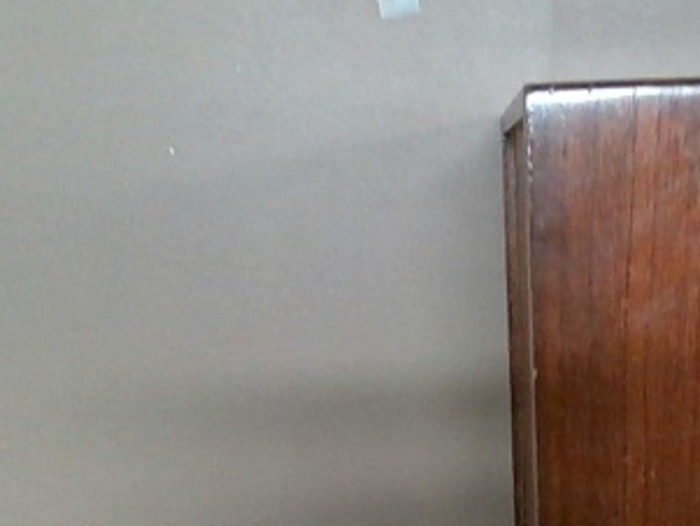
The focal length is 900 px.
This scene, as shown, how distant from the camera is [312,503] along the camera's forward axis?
592 millimetres

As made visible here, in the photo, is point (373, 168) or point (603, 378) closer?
point (603, 378)

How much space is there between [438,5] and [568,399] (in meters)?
0.29

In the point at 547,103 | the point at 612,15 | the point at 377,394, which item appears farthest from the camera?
the point at 377,394

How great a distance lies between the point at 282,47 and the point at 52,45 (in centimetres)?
13.8

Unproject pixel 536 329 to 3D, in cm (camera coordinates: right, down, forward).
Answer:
(7.5, 2.7, 36.0)

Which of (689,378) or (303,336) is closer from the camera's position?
(689,378)

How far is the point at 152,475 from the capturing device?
60.2 cm

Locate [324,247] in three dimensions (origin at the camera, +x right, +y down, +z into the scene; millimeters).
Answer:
(-15, -8, 575)

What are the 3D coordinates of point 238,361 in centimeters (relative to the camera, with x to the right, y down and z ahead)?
(-7.1, 6.4, 58.9)

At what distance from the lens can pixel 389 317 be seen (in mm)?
575

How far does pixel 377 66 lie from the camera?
0.56 metres

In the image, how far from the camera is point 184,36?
0.57 meters

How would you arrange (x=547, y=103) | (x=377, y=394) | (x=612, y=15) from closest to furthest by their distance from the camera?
1. (x=547, y=103)
2. (x=612, y=15)
3. (x=377, y=394)

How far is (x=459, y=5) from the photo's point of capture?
1.812 ft

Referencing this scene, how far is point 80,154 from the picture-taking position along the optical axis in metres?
0.59

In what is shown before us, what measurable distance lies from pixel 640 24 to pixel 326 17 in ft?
0.62

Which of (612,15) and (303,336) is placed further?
(303,336)

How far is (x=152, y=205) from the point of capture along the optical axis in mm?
584

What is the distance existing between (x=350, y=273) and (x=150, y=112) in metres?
0.15

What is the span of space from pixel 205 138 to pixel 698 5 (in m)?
0.31

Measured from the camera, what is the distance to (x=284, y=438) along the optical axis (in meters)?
0.59

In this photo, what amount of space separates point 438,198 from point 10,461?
0.33 metres
